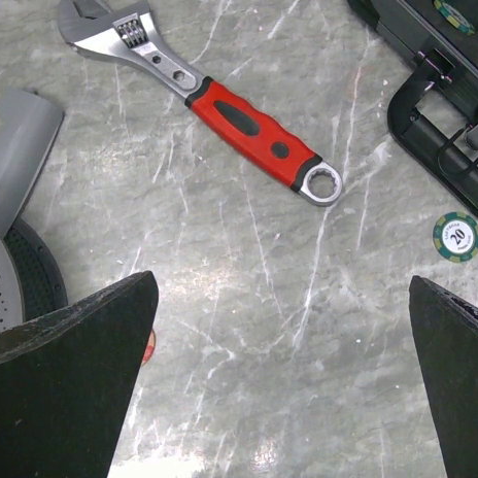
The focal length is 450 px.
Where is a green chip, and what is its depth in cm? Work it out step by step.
Position in the image: (455, 230)
Edge pixels: (457, 212), (457, 262)
Span in the image = 262 − 212 = 50 px
Physical span ≈ 3.9 cm
Distance = focal length × physical span / span in the image = 450 × 3.9 / 50 = 35.1 cm
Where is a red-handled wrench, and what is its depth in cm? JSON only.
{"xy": [109, 35], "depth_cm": 33.1}
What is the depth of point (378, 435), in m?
0.32
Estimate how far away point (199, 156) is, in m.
0.34
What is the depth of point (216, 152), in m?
0.34
